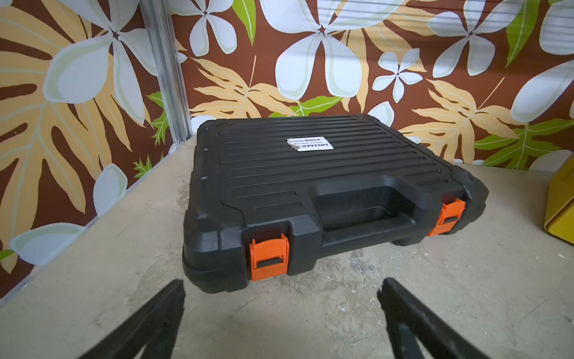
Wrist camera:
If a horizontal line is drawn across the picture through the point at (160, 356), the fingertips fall above it.
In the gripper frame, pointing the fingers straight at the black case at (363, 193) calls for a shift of 9.5 cm to the right and 3.9 cm down.
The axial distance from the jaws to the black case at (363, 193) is 14.5 cm.
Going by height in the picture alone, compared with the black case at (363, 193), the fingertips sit lower.
